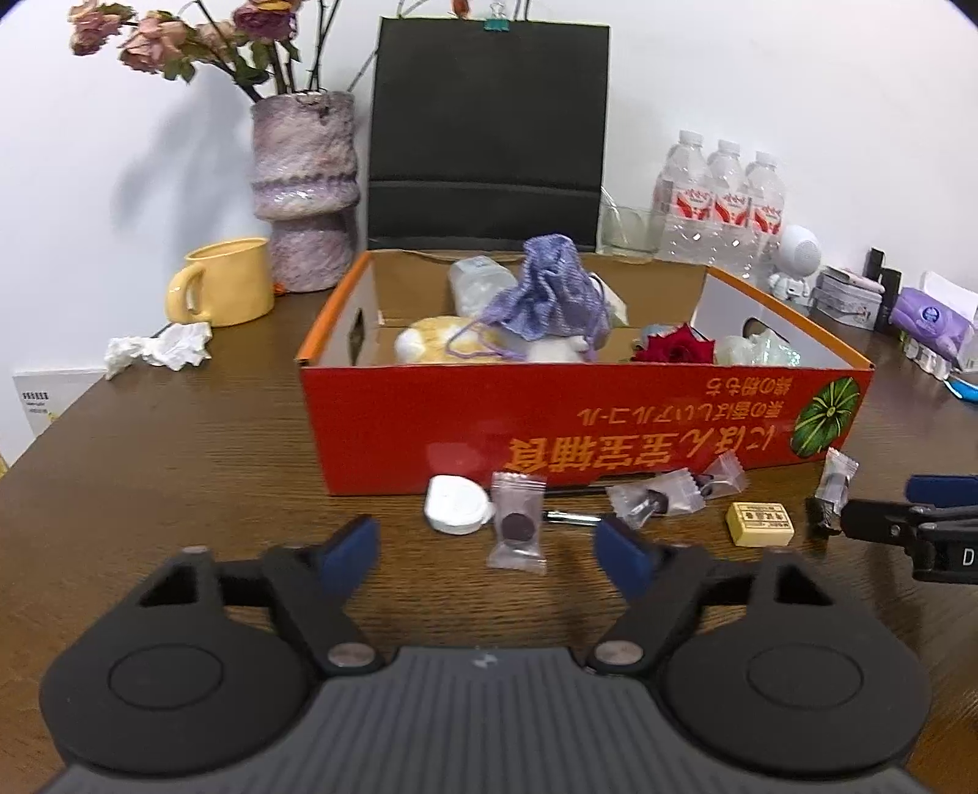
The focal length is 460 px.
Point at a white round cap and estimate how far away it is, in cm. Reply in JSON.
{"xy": [455, 504], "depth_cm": 19.5}
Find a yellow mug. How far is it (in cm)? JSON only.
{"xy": [223, 281], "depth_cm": 38.4}
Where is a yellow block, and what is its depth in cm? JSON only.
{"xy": [760, 523], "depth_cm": 18.4}
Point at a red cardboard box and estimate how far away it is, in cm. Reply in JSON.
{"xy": [550, 427], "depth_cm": 20.2}
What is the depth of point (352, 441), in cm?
19.6
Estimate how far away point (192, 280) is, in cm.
36.0
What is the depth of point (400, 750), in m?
0.040
